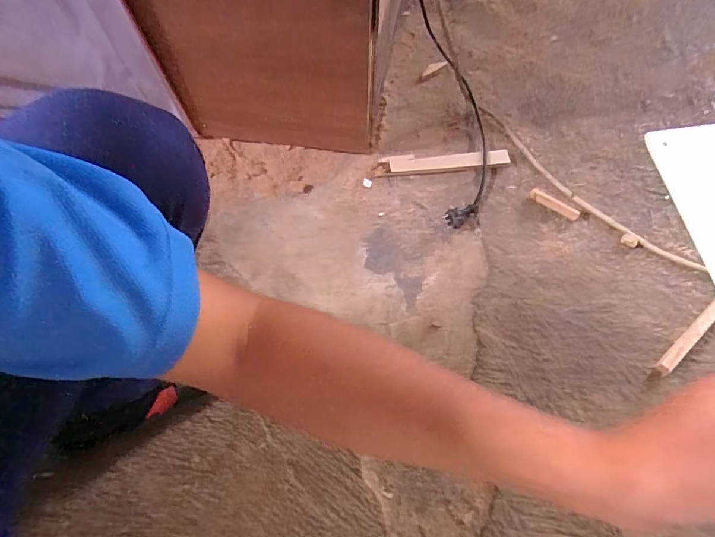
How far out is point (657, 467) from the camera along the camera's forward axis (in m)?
0.22

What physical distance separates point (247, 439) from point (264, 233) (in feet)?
1.08

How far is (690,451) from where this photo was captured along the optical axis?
0.21 m

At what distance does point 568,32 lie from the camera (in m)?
1.01

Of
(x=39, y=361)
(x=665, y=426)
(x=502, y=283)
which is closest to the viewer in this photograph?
(x=665, y=426)

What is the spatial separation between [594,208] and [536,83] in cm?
32.2

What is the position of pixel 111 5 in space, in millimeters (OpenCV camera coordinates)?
(-356, -381, 635)

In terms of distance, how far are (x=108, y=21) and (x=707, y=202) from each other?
0.78 m

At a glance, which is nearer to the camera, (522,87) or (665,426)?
(665,426)

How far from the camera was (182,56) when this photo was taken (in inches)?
27.77

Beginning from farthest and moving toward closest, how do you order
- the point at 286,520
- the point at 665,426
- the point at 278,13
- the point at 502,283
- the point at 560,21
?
the point at 560,21 → the point at 502,283 → the point at 278,13 → the point at 286,520 → the point at 665,426

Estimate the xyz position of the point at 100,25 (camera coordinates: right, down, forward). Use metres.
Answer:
(-0.389, -0.367, 0.661)

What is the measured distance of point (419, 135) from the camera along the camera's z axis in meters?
0.85

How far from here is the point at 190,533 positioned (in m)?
0.55

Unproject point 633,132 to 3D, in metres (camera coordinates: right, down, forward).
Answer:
(0.522, -0.256, 0.828)

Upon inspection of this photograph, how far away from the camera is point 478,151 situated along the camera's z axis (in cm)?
81.5

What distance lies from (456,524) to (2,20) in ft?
3.24

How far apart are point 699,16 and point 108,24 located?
4.095 ft

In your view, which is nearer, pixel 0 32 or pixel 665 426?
pixel 665 426

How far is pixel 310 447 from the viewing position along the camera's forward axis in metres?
0.60

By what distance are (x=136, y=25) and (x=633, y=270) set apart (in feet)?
2.84

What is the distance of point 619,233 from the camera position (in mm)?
735
